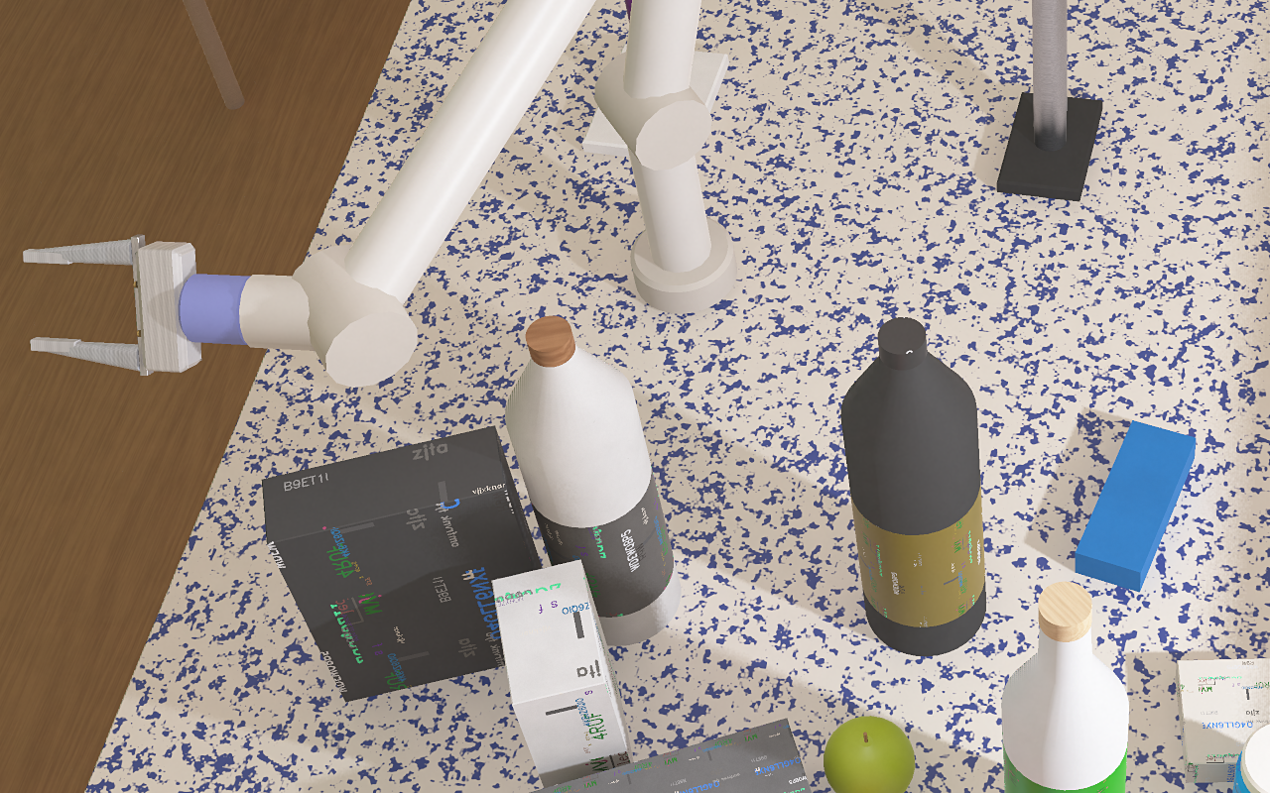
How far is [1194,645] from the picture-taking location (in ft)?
5.131

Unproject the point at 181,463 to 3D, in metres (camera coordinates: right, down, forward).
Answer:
(-0.570, 0.084, 2.784)

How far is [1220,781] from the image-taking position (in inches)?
58.87

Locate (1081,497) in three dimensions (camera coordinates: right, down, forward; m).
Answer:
(0.334, 0.075, 1.655)

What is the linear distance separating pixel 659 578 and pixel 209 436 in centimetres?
133.1

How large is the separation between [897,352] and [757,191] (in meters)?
0.550

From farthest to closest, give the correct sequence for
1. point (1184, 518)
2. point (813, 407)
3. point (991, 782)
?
1. point (813, 407)
2. point (1184, 518)
3. point (991, 782)

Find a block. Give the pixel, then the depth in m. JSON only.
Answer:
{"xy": [1135, 506], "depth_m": 1.612}

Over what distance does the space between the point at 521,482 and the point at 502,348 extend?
0.460ft

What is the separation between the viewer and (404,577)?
5.027ft

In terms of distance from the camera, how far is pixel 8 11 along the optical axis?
338.6 centimetres

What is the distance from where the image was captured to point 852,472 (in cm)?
145.7

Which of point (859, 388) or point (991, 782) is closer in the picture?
point (859, 388)

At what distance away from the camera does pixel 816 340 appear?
178.5cm

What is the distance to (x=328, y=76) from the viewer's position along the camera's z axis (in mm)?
3186

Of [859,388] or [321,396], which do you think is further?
[321,396]

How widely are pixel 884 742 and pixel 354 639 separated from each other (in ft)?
1.256

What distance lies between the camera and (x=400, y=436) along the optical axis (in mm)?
1789
